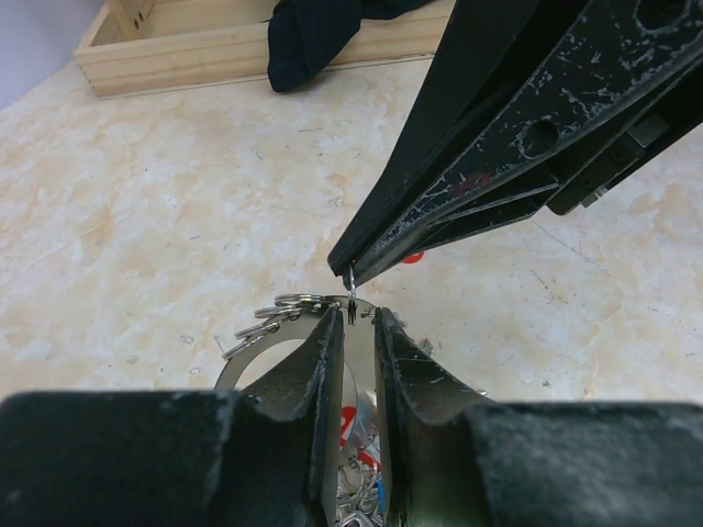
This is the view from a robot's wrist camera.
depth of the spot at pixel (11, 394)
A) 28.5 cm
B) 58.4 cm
A) 28.5 cm
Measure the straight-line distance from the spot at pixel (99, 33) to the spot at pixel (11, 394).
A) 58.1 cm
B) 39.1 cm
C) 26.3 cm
B) 39.1 cm
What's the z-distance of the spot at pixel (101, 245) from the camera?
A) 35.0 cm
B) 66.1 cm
A) 35.0 cm
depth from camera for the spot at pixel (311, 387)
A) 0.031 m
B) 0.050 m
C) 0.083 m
C) 0.083 m
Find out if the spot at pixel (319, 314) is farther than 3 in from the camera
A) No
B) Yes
B) Yes
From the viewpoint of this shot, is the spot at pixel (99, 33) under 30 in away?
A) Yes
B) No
A) Yes
